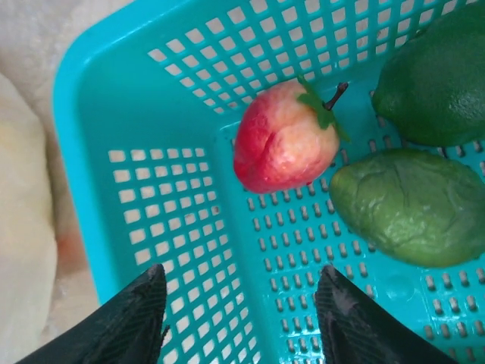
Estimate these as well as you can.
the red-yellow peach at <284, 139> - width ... 70 mm
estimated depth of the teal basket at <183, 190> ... 186 mm
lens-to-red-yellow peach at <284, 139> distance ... 159 mm
